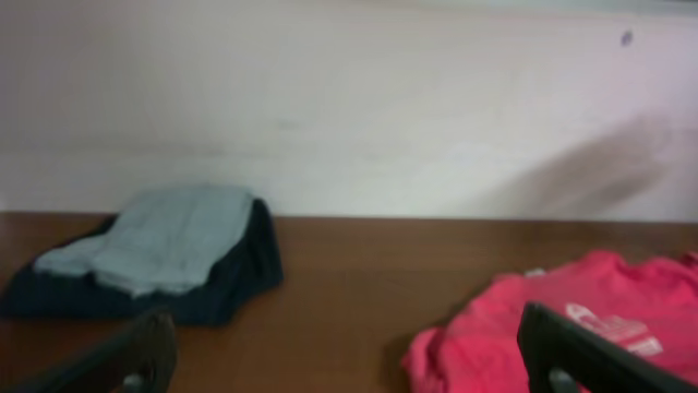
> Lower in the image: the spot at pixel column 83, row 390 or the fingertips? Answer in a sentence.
In the image, the spot at pixel column 83, row 390 appears lower than the fingertips.
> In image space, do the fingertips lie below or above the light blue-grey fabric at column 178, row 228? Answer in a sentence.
In the shot, the fingertips are below the light blue-grey fabric at column 178, row 228.
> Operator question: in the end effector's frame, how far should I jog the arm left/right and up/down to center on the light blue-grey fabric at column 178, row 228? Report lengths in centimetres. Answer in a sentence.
Move the gripper 22.3 centimetres left and 16.7 centimetres down.
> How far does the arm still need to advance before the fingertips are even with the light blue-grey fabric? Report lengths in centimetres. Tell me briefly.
32.4 centimetres more.
